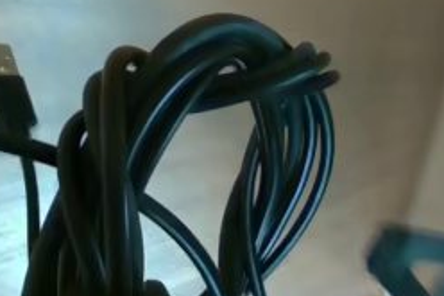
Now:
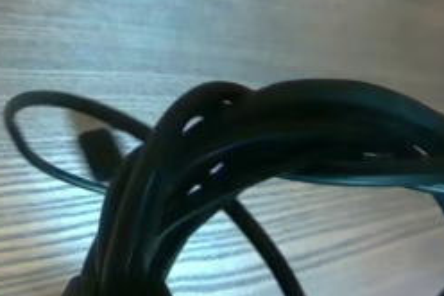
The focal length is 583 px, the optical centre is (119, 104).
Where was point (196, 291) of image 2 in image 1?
out of view
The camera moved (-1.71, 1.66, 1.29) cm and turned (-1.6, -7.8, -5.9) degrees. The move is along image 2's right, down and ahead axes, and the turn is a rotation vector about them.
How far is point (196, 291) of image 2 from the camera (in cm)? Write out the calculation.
Same point in image 1: out of view, so can't triangulate
Depth ≈ 41.2 cm
